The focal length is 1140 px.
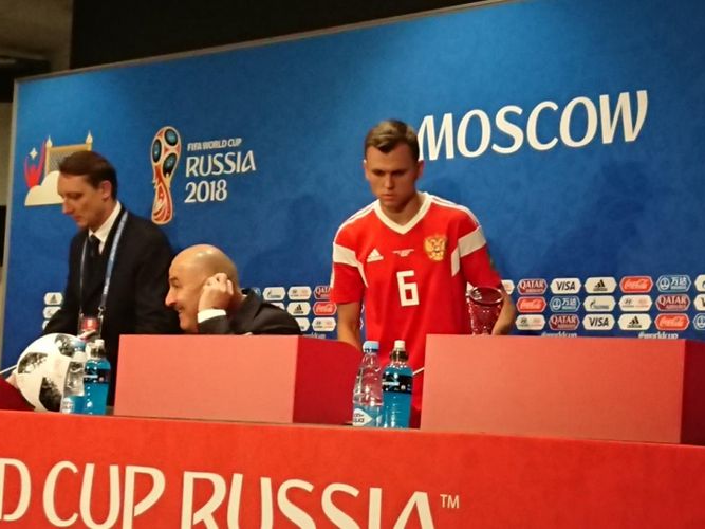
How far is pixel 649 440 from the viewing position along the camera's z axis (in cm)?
155

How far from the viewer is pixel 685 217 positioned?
11.1 ft

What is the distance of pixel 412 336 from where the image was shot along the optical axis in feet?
11.0

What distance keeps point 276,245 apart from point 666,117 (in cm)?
154

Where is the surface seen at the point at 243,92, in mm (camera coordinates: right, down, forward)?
(-430, -678, 4478)

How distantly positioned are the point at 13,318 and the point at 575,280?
8.60 feet

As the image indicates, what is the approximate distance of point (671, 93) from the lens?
11.3 feet

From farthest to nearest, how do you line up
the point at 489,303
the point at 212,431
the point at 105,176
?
the point at 105,176 > the point at 489,303 > the point at 212,431

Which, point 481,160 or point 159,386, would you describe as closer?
point 159,386

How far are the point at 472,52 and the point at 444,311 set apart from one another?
104cm

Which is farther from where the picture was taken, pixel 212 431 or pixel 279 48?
pixel 279 48

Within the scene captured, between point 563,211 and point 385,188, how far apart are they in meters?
0.62

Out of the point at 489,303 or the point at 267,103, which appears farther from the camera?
the point at 267,103

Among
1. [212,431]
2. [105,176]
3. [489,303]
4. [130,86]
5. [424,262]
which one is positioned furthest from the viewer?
[130,86]

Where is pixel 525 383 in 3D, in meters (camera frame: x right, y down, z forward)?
(0.26, 0.18, 1.68)

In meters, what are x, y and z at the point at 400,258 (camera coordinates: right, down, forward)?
(0.14, -0.02, 3.41)

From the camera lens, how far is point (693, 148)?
3.38 meters

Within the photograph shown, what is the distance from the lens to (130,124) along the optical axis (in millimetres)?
4772

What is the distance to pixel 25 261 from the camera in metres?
4.99

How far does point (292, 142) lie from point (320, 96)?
203 mm

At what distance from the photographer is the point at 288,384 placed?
6.25 ft

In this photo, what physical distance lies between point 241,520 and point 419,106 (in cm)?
251

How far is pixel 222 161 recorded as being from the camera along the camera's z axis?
14.7ft
